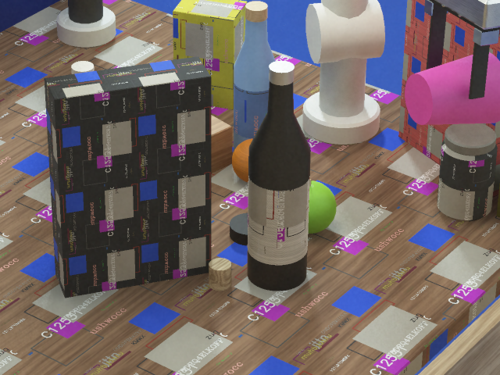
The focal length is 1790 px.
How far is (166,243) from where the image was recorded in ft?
7.37

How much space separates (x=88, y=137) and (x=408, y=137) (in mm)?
603

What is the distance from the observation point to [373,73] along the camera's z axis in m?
4.69

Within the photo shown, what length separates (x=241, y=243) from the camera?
2345 millimetres

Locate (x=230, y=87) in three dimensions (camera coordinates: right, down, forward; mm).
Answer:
(-28, -146, 2626)

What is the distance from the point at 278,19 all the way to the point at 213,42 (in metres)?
2.36

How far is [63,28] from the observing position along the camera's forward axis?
2.79 meters

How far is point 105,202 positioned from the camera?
2.19m

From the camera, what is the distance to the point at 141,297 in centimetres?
224.6

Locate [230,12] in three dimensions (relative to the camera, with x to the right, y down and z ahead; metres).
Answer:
(-0.028, -0.252, 2.585)

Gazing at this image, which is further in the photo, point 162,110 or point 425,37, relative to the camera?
point 425,37

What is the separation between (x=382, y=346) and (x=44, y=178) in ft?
1.91

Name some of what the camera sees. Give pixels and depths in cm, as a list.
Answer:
- cylinder (219, 274): 224.5 cm
- jar (467, 171): 235.0 cm

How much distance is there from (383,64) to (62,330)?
2.66 meters

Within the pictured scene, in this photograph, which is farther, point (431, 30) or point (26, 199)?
point (26, 199)

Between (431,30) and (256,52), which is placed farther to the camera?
(256,52)

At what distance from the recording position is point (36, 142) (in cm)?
256.0

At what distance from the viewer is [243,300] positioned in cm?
224.3
